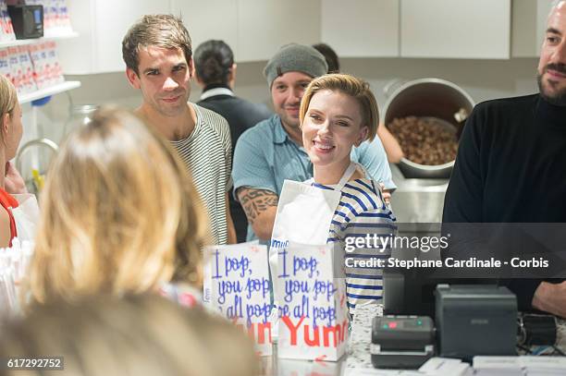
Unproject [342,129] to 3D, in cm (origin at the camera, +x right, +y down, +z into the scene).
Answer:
(15, -15, 232)

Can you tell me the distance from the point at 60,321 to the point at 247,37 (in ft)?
13.1

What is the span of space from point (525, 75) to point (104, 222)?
428cm

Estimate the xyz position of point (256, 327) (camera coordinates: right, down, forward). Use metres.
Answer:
(-0.05, 0.29, 1.85)

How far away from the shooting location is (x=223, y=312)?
1.85m

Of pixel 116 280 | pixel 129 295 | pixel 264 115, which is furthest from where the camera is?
pixel 264 115

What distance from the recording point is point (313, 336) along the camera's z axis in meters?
1.81

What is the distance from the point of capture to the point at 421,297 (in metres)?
1.92

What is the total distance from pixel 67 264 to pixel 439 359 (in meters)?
0.95

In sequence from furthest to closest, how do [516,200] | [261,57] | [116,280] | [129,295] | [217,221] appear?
[261,57]
[217,221]
[516,200]
[116,280]
[129,295]

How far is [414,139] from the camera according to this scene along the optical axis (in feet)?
14.0

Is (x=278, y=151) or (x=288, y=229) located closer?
(x=288, y=229)

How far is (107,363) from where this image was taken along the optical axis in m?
0.65

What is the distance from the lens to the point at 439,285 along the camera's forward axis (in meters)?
1.84

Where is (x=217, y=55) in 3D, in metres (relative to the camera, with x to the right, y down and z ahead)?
(-0.27, -0.55, 3.77)

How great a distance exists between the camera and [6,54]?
11.2 ft

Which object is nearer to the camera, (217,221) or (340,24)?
(217,221)

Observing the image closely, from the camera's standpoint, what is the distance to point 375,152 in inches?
108

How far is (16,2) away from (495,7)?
2.26 metres

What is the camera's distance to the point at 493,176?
225 centimetres

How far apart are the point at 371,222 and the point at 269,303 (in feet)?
1.42

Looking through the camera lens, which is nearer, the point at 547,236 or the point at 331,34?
the point at 547,236

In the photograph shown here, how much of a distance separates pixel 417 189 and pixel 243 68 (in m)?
1.52
